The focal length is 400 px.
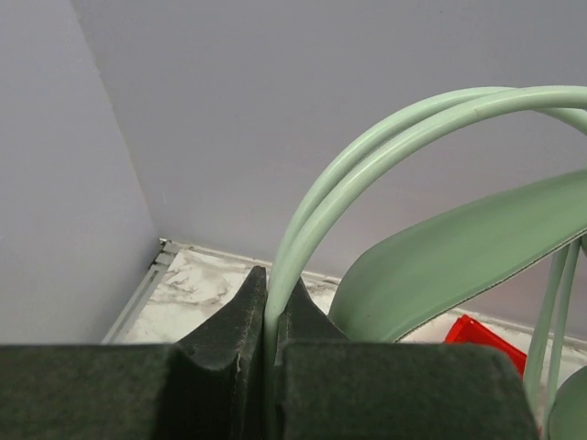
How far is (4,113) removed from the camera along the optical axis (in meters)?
0.43

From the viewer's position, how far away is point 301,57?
1.522 feet

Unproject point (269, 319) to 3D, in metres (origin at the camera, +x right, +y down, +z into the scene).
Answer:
(-0.006, 0.024, 0.095)

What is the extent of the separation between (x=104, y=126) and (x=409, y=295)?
0.60m

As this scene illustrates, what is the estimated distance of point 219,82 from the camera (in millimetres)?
521

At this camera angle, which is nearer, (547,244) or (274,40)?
(547,244)

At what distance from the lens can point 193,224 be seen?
0.76 m

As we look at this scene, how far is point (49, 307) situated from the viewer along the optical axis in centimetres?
55.5

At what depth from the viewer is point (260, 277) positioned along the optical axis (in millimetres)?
127

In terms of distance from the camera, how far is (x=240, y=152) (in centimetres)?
59.9

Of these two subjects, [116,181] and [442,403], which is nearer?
[442,403]

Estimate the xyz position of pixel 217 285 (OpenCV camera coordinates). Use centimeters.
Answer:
(-13.8, 12.0, 72.5)

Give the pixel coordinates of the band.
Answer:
(491, 228)

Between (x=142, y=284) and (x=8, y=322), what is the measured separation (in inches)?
10.34

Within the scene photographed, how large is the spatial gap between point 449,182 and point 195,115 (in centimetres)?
36.7

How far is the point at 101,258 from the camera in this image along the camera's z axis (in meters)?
0.65

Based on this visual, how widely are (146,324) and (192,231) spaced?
0.20m

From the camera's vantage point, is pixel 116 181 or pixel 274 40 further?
pixel 116 181
